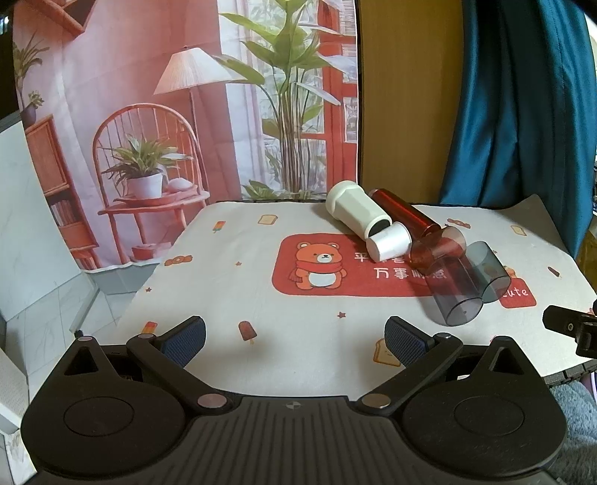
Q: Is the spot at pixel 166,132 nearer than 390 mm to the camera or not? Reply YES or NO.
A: NO.
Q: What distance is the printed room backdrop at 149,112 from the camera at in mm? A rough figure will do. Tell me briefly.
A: Looks like 686 mm.
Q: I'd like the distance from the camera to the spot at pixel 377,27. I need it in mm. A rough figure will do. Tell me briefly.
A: 546 mm from the camera.
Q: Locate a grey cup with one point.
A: 453,291
